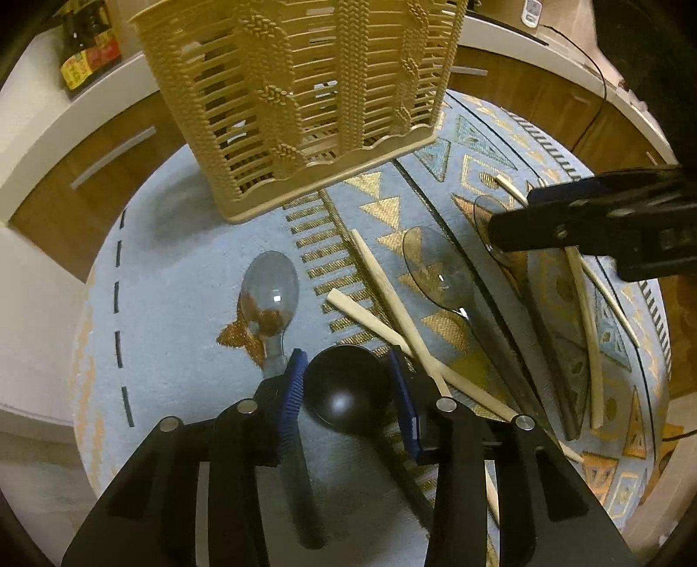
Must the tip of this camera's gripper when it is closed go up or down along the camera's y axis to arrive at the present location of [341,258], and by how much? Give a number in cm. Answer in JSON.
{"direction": "up", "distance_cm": 5.2}

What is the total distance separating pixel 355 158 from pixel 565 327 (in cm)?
18.1

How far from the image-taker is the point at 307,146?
138 millimetres

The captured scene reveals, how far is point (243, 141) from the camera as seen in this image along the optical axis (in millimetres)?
116

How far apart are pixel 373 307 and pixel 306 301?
0.115 feet

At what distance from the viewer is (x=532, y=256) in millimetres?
151

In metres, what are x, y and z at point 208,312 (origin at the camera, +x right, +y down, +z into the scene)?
(-0.080, 0.013, 0.138)

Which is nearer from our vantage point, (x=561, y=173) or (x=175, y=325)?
(x=175, y=325)

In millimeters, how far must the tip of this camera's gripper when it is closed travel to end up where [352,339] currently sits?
10

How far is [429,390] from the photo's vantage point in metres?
0.088

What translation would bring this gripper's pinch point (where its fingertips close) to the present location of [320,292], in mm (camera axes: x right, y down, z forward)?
(-15, -33, 12)

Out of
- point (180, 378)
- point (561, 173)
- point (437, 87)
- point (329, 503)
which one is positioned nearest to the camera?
point (329, 503)

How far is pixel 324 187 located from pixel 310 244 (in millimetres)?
46

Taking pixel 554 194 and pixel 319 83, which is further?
pixel 554 194

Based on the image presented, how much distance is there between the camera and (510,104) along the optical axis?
36.6 cm

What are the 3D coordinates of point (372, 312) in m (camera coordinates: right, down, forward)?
(0.012, 0.012, 0.138)

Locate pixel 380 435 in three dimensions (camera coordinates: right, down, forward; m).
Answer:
(0.015, 0.069, 0.113)

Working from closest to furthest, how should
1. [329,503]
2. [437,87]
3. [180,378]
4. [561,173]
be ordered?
[329,503] < [180,378] < [437,87] < [561,173]

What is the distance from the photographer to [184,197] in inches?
6.88

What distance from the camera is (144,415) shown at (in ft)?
0.366

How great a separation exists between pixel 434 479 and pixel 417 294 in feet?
0.324

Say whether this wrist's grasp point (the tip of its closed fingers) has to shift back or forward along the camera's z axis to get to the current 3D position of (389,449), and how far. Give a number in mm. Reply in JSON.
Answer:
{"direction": "back", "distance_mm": 20}

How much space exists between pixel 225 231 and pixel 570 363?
0.787ft

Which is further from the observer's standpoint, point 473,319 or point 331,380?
point 473,319

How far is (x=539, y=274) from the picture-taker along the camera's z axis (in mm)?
146

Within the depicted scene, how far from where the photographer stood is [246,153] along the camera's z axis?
0.403ft
